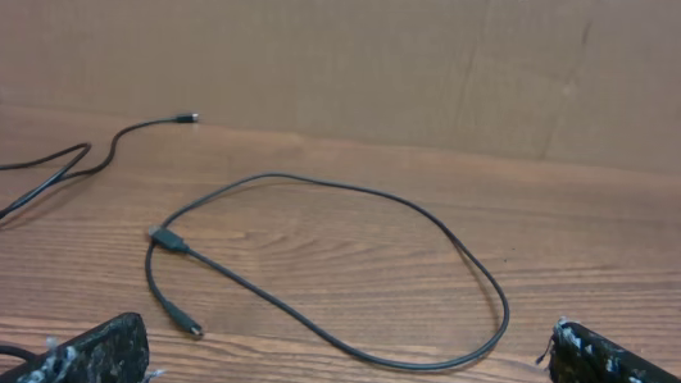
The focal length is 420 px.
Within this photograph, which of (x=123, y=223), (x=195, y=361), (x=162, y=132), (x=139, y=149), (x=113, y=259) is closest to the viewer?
(x=195, y=361)

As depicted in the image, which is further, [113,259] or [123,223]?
[123,223]

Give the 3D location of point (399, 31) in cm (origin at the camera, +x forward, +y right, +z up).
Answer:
(55.2, 7.9, 21.4)

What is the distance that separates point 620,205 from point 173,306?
0.530 m

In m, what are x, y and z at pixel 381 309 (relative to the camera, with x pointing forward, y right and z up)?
(0.331, 0.033, -0.094)

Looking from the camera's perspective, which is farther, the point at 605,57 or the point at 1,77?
the point at 1,77

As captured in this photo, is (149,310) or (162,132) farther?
(162,132)

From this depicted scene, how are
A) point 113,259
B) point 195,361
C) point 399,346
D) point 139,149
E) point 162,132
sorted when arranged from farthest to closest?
point 162,132 > point 139,149 > point 113,259 > point 399,346 > point 195,361

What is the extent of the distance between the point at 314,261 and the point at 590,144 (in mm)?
490

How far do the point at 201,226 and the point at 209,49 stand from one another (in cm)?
28.5

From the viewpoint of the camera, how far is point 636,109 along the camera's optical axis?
590mm

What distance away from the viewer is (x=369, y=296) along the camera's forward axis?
1.124 ft

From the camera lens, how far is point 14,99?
0.617 m

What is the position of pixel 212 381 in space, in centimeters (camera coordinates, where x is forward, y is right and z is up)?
(26.5, -8.1, -12.0)

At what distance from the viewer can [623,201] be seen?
1.729 feet

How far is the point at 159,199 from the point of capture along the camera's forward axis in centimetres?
43.8

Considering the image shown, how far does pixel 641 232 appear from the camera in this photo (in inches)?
18.42

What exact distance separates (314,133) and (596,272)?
1.325 ft

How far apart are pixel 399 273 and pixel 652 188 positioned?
0.444 m

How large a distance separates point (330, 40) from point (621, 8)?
0.384 m

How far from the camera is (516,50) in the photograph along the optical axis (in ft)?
1.829

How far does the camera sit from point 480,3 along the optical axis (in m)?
0.531

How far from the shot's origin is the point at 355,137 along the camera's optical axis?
24.64 inches
